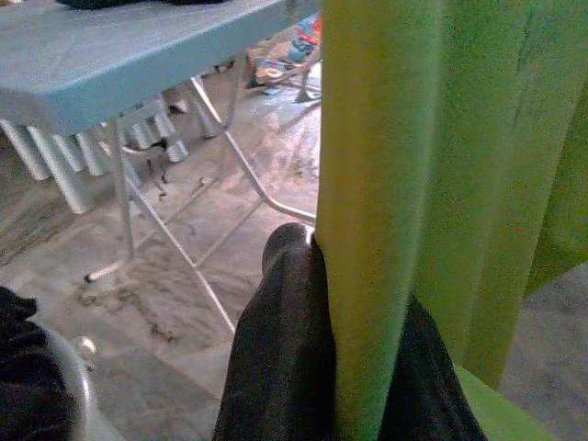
Question: depth of the surface at (138, 265) relative to the surface at (60, 411), how much more
[1] 91.2 centimeters
[2] 181.7 centimeters
Answer: [1] 91.2 centimeters

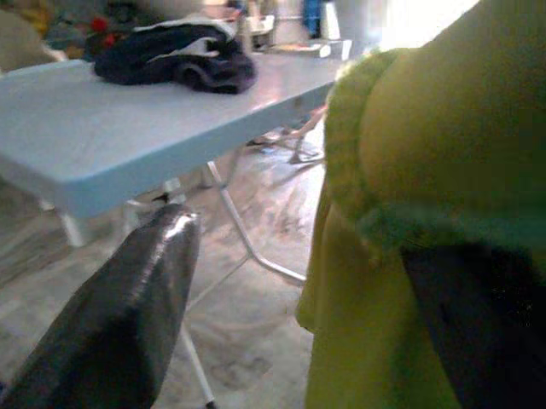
Question: depth of the surface at (71, 132) relative to the surface at (388, 274), how much more
[1] 39.6 centimeters
[2] 8.5 centimeters
[3] 18.4 centimeters
[4] 3.9 centimeters
Answer: [1] 39.6 centimeters

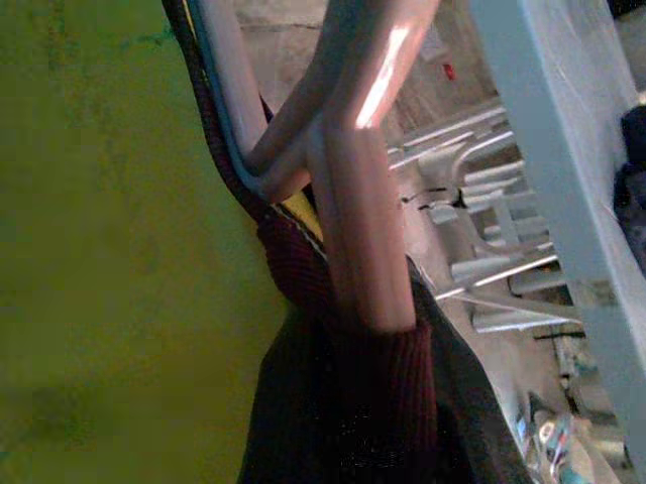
Question: depth of the surface at (563, 84) relative to the surface at (262, 389), how much more
[1] 19.5 centimeters
[2] 36.0 centimeters
Answer: [2] 36.0 centimeters

